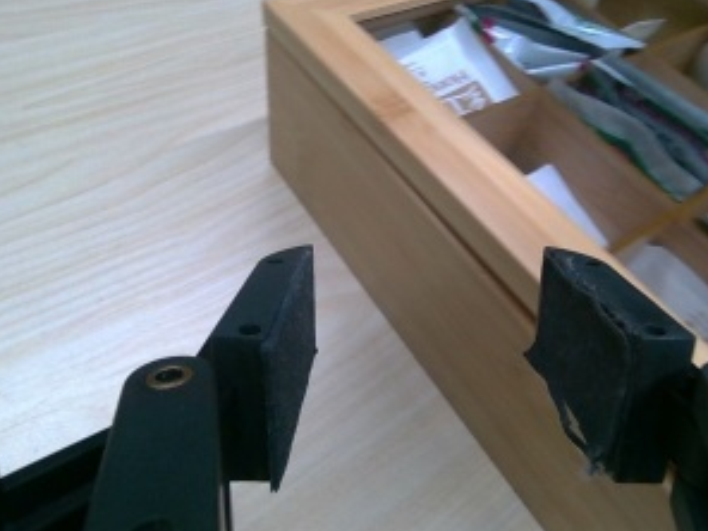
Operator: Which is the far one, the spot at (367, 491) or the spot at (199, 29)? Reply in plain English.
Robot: Of the spot at (367, 491) and the spot at (199, 29), the more distant from the viewpoint is the spot at (199, 29).
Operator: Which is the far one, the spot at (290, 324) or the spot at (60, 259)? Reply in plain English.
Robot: Of the spot at (290, 324) and the spot at (60, 259), the more distant from the viewpoint is the spot at (60, 259).
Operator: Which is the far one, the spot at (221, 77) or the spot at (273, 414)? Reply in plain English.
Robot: Of the spot at (221, 77) and the spot at (273, 414), the more distant from the viewpoint is the spot at (221, 77).
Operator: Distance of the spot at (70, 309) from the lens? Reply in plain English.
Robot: Relative to the camera, the spot at (70, 309) sits at a depth of 21.2 cm.
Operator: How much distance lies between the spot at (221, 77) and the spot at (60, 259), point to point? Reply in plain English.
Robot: Taking depth into account, the spot at (221, 77) and the spot at (60, 259) are 13.9 cm apart.
